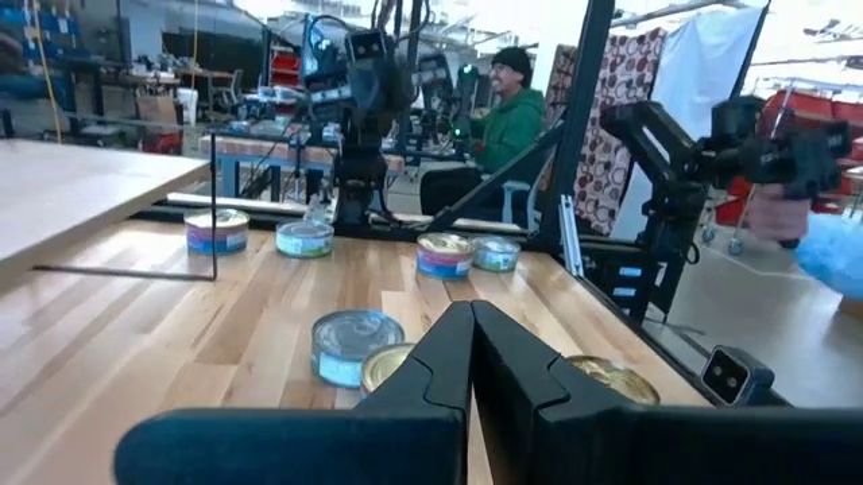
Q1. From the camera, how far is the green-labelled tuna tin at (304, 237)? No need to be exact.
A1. Looks like 63 cm.

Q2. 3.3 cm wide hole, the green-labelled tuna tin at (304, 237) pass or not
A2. No

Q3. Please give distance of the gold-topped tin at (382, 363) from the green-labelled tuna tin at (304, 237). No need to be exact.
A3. approx 33 cm

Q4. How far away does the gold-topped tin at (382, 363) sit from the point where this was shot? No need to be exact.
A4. Approximately 35 cm.

